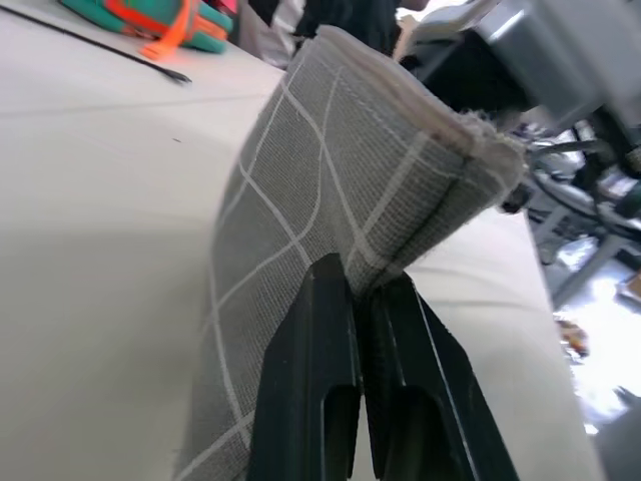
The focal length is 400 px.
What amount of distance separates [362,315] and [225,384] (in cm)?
5.2

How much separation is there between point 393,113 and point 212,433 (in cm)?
8.7

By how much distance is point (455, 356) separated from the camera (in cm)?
6.3

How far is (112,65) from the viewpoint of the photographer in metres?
0.360

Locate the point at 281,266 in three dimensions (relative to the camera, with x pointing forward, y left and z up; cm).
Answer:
(11.2, 1.0, -0.7)

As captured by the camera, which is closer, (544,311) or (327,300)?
(327,300)

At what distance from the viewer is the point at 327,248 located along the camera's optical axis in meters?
0.095

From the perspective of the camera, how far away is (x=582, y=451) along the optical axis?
0.203 metres

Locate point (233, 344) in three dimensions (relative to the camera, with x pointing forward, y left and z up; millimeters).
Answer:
(113, 24, -29)

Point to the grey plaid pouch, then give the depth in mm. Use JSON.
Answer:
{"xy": [332, 191], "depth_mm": 92}

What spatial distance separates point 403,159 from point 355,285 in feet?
0.079

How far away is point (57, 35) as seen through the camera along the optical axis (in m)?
0.358

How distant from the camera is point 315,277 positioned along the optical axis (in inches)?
2.82

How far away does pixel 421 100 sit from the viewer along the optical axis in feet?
0.231

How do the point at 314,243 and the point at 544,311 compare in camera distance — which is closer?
the point at 314,243

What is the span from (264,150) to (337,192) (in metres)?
0.064

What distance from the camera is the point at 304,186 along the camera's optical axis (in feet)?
0.378

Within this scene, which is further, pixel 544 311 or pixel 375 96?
pixel 544 311
